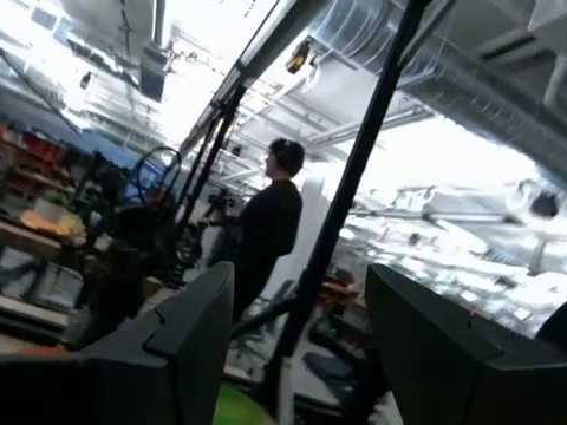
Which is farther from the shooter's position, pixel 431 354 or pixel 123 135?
pixel 123 135

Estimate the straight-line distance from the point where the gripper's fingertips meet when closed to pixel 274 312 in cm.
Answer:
73.4

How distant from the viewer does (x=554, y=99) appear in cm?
267.5

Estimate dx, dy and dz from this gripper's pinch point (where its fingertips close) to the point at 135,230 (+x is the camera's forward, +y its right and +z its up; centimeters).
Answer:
(54.5, -26.4, -1.2)

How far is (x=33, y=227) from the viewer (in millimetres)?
1753

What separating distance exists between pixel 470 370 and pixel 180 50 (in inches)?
205.37

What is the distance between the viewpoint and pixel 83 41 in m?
5.071

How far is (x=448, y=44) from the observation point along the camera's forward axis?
280.8cm

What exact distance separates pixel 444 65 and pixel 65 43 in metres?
4.817

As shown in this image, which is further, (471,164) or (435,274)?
(435,274)

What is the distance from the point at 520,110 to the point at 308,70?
1.944 meters

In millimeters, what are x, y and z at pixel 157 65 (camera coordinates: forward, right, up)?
(4949, -1649, 1925)

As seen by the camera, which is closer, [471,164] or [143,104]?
[471,164]

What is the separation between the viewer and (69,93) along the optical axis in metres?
5.145

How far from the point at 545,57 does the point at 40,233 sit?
3305mm

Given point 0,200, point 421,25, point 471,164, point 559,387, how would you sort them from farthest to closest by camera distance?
point 0,200 > point 471,164 > point 421,25 > point 559,387

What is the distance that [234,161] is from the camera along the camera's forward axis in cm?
569.8

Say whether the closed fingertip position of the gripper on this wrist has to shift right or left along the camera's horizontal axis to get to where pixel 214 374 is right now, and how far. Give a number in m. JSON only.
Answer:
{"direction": "left", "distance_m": 0.022}

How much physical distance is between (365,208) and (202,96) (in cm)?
281.6

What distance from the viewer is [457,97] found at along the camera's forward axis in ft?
9.852

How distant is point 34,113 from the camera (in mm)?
5013

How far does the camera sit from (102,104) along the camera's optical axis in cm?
527.9

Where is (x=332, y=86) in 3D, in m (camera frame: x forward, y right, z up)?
(4.260, 0.538, 1.393)

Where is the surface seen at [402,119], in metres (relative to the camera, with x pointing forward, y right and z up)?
(3.982, 1.220, 0.956)

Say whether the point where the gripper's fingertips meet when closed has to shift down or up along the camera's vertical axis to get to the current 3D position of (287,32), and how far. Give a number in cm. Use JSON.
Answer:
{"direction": "up", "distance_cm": 113.5}

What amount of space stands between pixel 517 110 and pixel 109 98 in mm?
4916

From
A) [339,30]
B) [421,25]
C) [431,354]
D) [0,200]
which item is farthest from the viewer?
[0,200]
